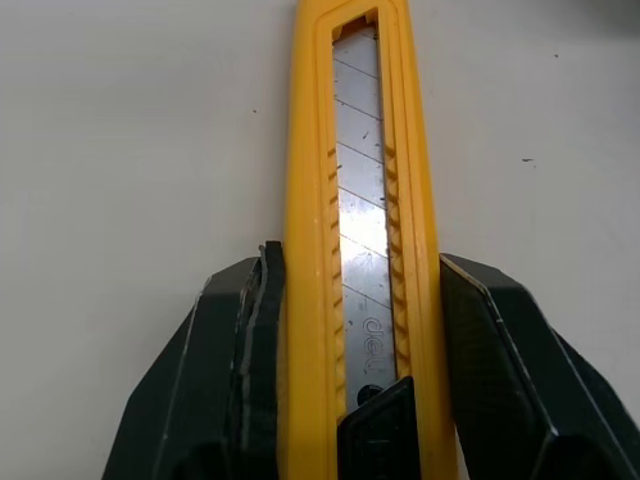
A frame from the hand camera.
How far is the knife @ (358,200) from me, looking through this camera in m? Roughly is fine. Return JSON. Answer: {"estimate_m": 0.10}
Give the depth of point (245,109) relative to the camera. Measure in m. Roughly is fine. Return JSON. Answer: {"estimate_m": 0.10}
From this vantage point, how far off is point (359,235) in m? Roughly is fine. Return JSON. Answer: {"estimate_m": 0.10}
